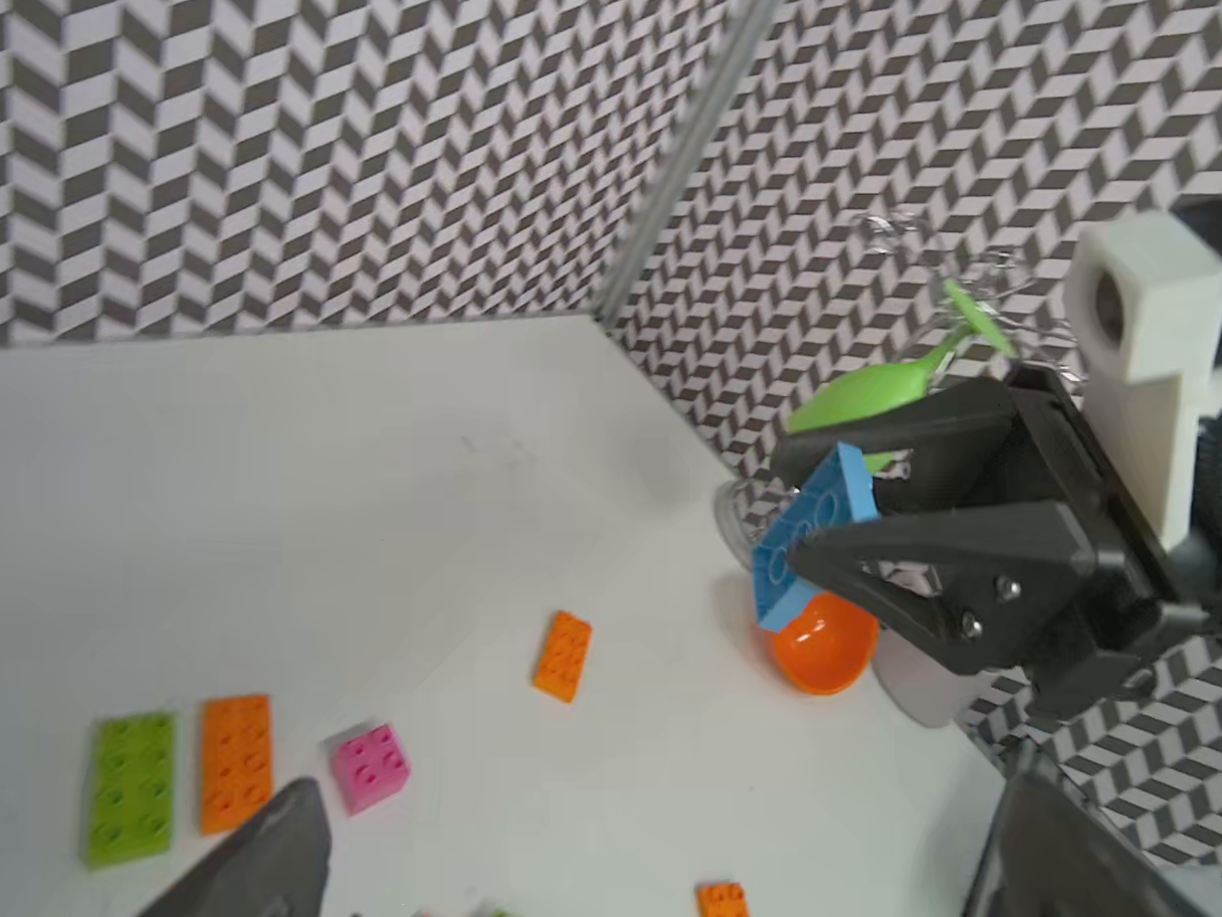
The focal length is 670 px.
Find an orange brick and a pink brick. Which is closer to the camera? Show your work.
Orange brick: pixel (563, 663), depth ~ 50.6 cm
Pink brick: pixel (368, 763), depth ~ 38.1 cm
Compare the depths: 38.1 < 50.6
Closer to the camera: pink brick
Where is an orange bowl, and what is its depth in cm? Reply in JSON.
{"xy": [824, 659], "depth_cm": 62.2}
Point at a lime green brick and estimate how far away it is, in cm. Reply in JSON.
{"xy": [134, 743], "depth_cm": 34.2}
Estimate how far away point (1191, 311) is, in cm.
15.3
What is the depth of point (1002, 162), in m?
0.67
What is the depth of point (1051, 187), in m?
0.65
